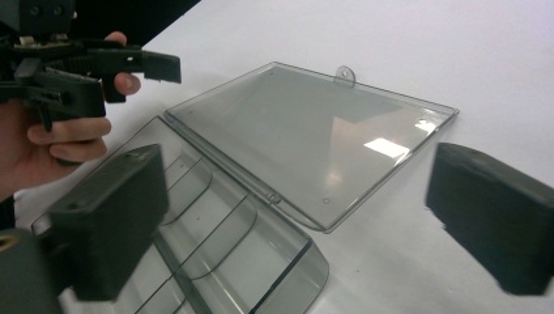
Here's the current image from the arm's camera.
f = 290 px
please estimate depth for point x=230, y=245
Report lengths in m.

0.181m.

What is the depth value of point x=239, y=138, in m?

0.246m.

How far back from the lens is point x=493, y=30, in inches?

8.3in.

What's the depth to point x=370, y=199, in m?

0.167m.

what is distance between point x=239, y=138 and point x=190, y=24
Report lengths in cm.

33.5cm.

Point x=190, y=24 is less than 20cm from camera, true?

Nope.

